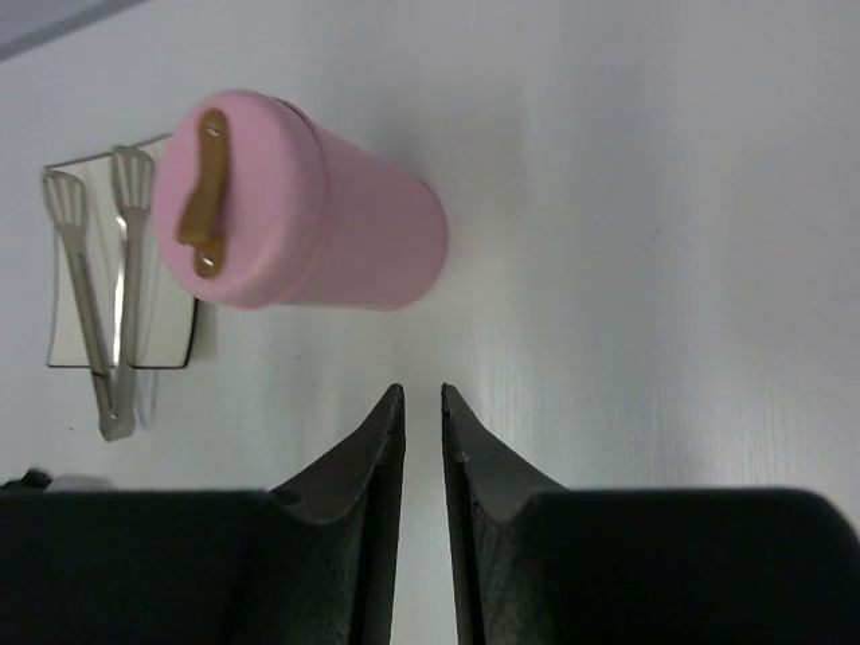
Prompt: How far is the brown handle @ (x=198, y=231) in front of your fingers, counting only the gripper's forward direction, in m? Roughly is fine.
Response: 0.11 m more.

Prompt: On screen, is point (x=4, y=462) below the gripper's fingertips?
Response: Yes.

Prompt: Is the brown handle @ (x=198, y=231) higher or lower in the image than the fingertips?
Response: In the image, the brown handle @ (x=198, y=231) appears higher than the fingertips.

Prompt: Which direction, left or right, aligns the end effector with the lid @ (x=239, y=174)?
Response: Left, as far as I can tell.

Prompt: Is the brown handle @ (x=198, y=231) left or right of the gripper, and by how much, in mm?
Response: Maybe 104 mm to the left.

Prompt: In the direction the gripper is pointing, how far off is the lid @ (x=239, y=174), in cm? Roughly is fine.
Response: About 13 cm along the axis.

